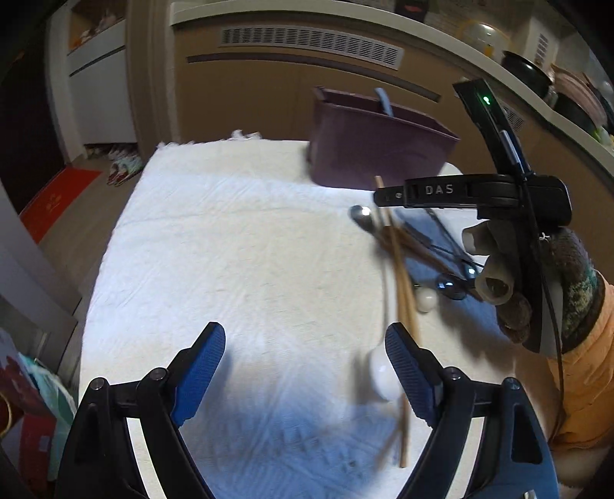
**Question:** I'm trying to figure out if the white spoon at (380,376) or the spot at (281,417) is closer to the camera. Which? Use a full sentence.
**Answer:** Of the white spoon at (380,376) and the spot at (281,417), the shallower in depth is the spot at (281,417).

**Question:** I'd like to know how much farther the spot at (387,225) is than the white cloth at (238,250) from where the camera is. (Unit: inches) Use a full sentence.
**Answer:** The depth of the spot at (387,225) exceeds that of the white cloth at (238,250) by 1.8 in.

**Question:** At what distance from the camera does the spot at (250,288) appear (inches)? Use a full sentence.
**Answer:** In camera coordinates, the spot at (250,288) has a depth of 7.4 in.

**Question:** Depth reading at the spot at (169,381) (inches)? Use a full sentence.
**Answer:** Seen from the camera, the spot at (169,381) lies at a depth of 2.7 in.

